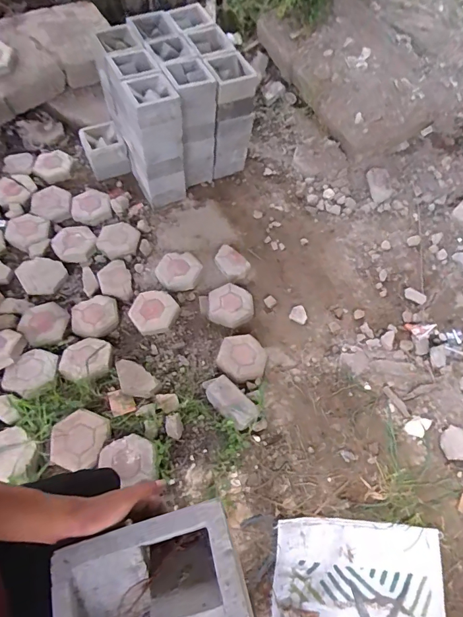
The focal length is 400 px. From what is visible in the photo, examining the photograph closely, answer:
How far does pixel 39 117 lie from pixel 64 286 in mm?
1020

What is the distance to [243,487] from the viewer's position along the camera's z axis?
1.403 metres

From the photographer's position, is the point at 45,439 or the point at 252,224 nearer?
the point at 45,439

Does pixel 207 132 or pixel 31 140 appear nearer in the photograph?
pixel 207 132

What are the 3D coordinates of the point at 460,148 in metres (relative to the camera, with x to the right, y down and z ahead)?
(1.329, -0.932, 2.318)

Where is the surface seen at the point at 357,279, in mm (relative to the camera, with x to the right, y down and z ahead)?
(636, -147, 2010)

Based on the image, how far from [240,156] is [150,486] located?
202.2 centimetres

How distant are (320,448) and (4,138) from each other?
2223 millimetres

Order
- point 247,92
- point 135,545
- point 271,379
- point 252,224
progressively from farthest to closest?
point 252,224, point 247,92, point 271,379, point 135,545

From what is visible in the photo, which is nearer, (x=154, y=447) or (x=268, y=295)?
(x=154, y=447)

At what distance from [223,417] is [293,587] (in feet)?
1.869

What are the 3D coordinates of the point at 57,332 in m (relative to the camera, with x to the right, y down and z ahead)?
(-0.728, 0.102, 1.671)

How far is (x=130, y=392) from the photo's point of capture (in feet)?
5.095

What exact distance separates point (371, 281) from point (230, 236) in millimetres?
748

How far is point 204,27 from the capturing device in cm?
189.7

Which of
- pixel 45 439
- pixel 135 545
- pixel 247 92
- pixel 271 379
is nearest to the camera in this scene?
pixel 135 545

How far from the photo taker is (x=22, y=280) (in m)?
1.783

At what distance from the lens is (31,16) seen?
2164 millimetres

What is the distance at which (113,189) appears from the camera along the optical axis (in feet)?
6.944

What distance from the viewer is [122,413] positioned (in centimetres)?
147.9

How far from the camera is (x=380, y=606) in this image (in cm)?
124.5

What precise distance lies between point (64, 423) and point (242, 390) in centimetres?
66.8

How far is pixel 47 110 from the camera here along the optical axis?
2158mm
